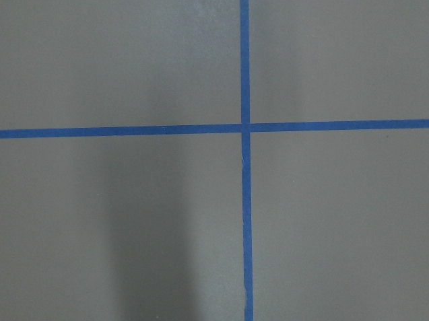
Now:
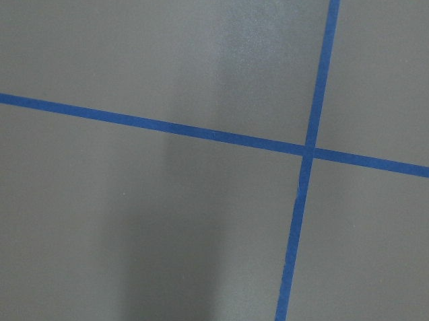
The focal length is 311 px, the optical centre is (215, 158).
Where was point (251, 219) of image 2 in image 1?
[209, 193]
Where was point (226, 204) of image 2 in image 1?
[186, 186]
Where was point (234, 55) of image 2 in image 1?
[167, 58]
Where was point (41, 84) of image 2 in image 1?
[6, 115]
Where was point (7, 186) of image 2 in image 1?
out of view
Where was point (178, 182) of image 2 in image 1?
[142, 175]
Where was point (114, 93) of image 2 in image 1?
[71, 111]
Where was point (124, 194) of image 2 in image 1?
[98, 194]
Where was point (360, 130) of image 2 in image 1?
[285, 102]
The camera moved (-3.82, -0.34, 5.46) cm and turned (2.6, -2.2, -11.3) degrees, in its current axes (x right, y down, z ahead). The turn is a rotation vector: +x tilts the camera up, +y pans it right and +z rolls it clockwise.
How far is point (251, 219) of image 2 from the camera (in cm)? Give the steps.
Same point in image 1: (209, 193)
Lens distortion: small
With the camera's turn undone = (209, 193) rotated by (-2.6, 2.2, 11.3) degrees = (213, 207)
Shift in x = 213 - 251 = -38 px
Pixels from centre = 213 - 215 = -2 px
Depth = (focal length · move right - pixels from centre · move ahead) / shift = (311 · (-3.82) - (-2) · 5.46) / (-38) = (-1188.02 - (-10.92)) / (-38) = -1177.1 / (-38) = 31.0 cm
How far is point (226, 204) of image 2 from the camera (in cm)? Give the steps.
Same point in image 1: (186, 186)
Lens distortion: small
With the camera's turn undone = (186, 186) rotated by (-2.6, 2.2, 11.3) degrees = (192, 195)
Shift in x = 192 - 226 = -34 px
Pixels from centre = 192 - 215 = -23 px
Depth = (focal length · move right - pixels from centre · move ahead) / shift = (311 · (-3.82) - (-23) · 5.46) / (-34) = (-1188.02 - (-125.58)) / (-34) = -1062.44 / (-34) = 31.2 cm
